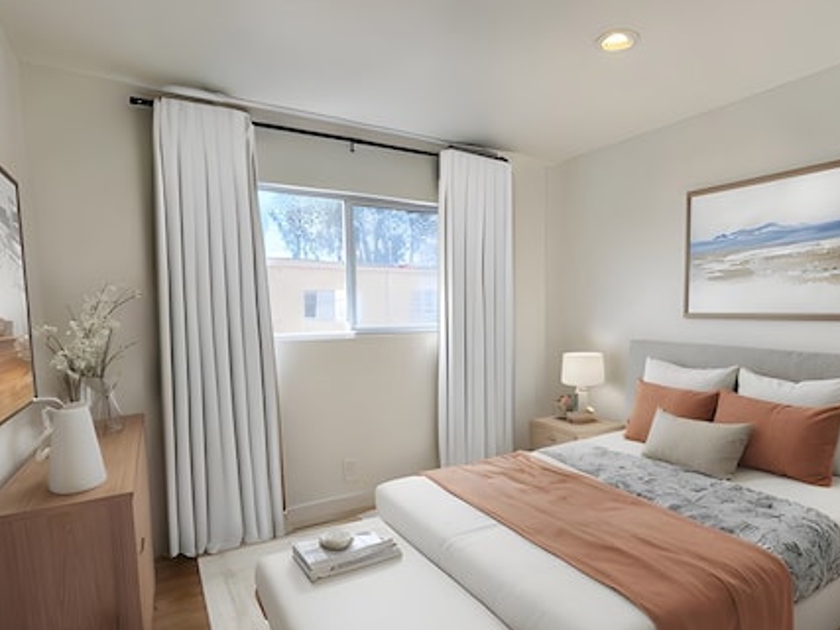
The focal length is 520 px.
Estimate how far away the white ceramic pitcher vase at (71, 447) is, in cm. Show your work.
Edge pixels: (70, 402), (77, 494)
Physical span ≈ 28.5 cm
Apparent span = sqrt((77 - 70)^2 + (494 - 402)^2) = 92 px
Depth = focal length * physical span / apparent span = 520 * 28.5 / 92 = 161.1 cm
